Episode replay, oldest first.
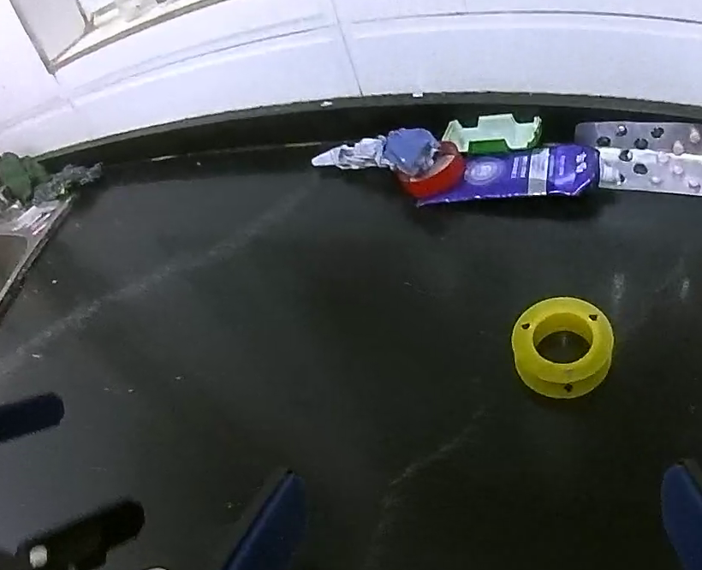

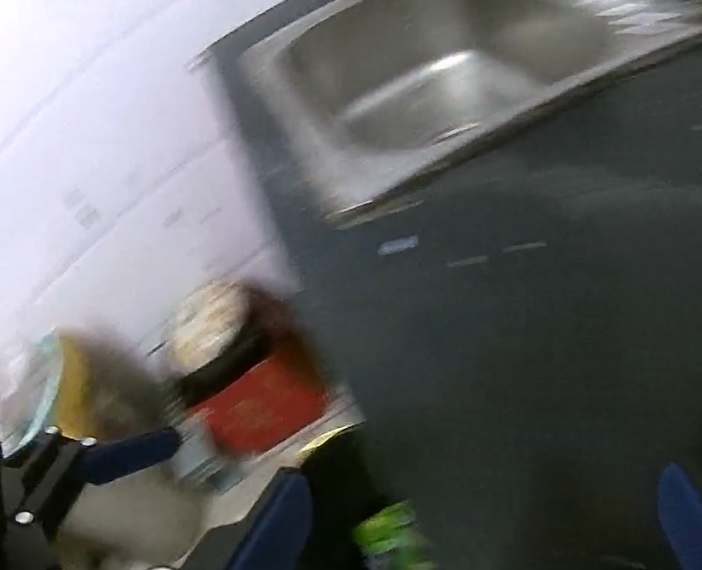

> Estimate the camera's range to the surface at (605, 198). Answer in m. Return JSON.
{"estimate_m": 0.309}
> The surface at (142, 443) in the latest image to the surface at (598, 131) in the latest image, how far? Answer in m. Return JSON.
{"estimate_m": 0.362}
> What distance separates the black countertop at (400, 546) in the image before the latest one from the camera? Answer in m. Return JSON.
{"estimate_m": 0.243}
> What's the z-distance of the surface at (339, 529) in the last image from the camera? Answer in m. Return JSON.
{"estimate_m": 0.683}
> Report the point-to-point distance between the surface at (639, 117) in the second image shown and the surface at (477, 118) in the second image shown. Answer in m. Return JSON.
{"estimate_m": 0.382}
